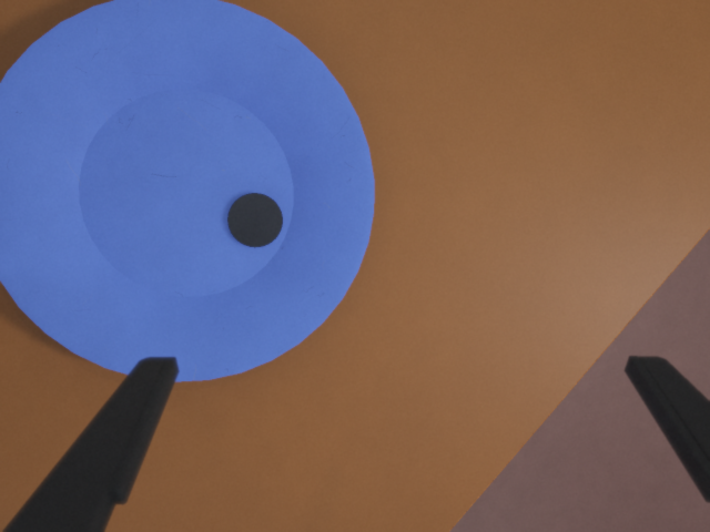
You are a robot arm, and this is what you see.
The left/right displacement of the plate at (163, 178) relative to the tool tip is 0.094 meters to the left.
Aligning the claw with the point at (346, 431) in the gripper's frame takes 0.014 meters to the left and 0.133 meters down.
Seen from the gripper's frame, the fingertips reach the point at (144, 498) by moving 0.107 meters to the left, 0.147 meters down and 0.072 meters forward.
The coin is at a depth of 0.243 meters.
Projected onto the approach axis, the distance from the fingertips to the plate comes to 0.137 meters.
